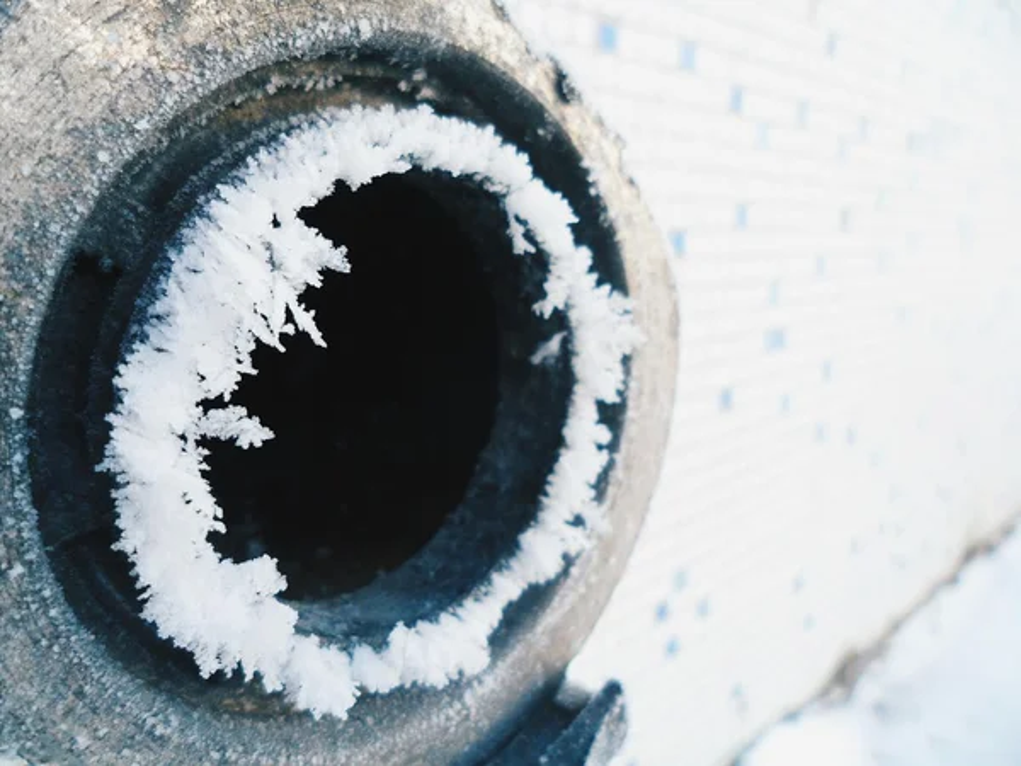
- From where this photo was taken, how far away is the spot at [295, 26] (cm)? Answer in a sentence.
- It's 13.6 centimeters away.
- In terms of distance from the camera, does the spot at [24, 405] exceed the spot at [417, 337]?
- no
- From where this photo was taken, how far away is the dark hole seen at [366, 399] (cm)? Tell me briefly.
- 19.6 centimeters.
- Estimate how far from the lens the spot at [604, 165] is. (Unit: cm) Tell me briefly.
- 17.9 centimeters.
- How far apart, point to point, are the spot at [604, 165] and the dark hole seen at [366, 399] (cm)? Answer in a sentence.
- My estimate is 6.6 centimeters.
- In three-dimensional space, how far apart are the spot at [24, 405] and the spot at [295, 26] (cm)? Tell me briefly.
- approx 6.4 centimeters
